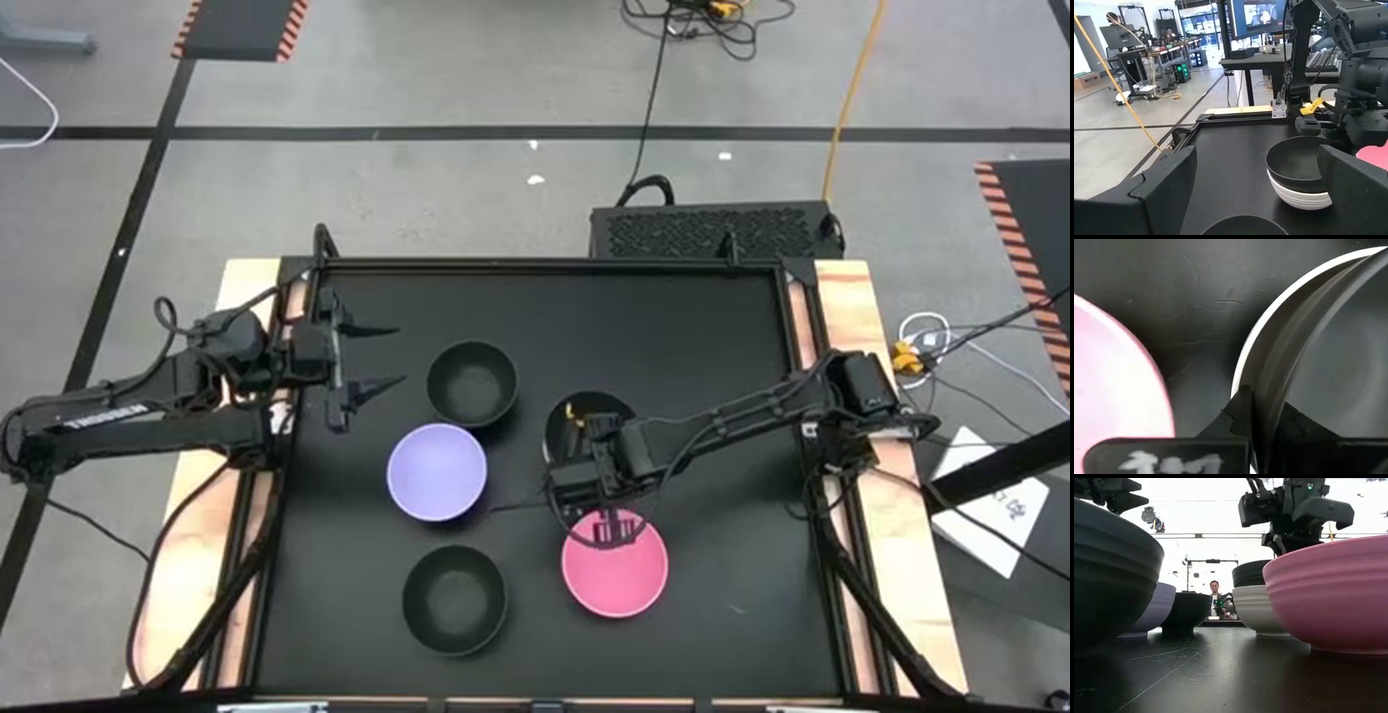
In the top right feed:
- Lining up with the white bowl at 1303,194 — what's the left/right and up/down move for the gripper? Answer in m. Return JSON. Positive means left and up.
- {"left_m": -0.095, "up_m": -0.182}
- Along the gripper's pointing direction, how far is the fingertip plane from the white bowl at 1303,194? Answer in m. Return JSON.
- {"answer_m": 0.190}
